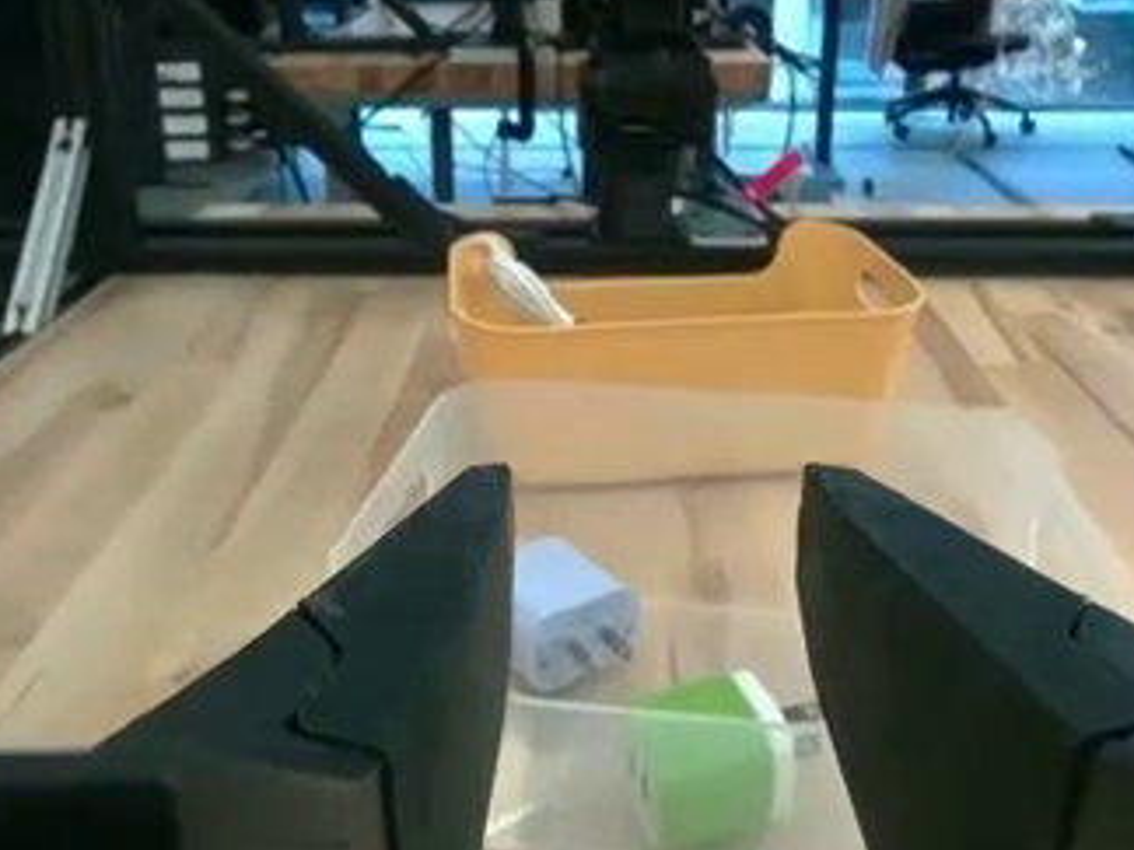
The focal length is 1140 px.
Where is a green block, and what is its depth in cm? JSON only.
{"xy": [705, 753], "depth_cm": 29.0}
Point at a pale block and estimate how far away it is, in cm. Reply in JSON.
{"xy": [575, 624], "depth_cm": 35.9}
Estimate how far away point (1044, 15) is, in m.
4.002
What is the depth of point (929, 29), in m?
3.867
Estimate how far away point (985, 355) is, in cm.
62.7
